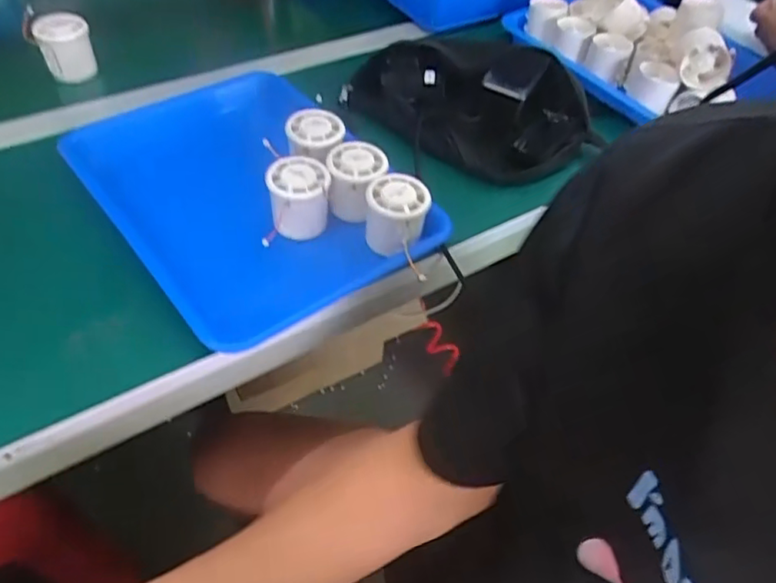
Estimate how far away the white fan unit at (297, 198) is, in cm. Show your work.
Opposite edges: (297, 155), (297, 241)
True size ~ 7.9 cm
Size in pixels = 241 - 155 = 86 px
Focal length ~ 610 px
Distance = focal length * true size / size in pixels = 610 * 7.9 / 86 = 56.0 cm
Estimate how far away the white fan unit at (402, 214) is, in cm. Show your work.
Opposite edges: (392, 172), (392, 256)
True size ~ 7.7 cm
Size in pixels = 256 - 172 = 84 px
Distance = focal length * true size / size in pixels = 610 * 7.7 / 84 = 55.9 cm
